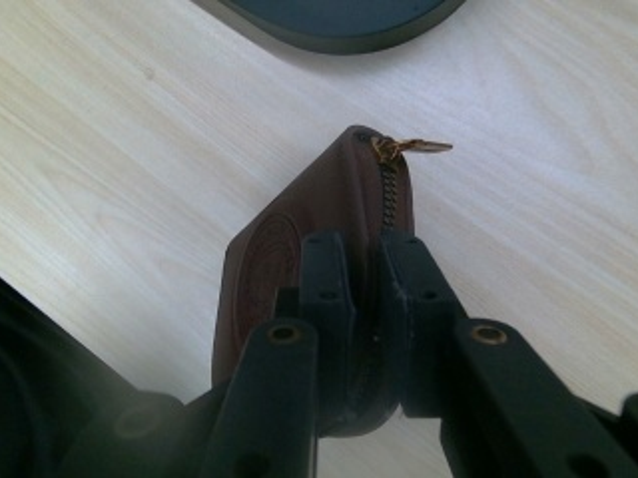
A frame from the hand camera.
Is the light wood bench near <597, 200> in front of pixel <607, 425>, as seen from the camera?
no
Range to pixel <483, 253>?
0.210 meters or so.
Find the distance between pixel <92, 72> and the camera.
It's roughly 0.227 meters from the lens.
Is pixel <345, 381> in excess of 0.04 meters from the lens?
yes
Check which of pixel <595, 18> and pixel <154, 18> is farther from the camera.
Looks like pixel <154, 18>.
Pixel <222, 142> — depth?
Somewhere near 0.221 meters.
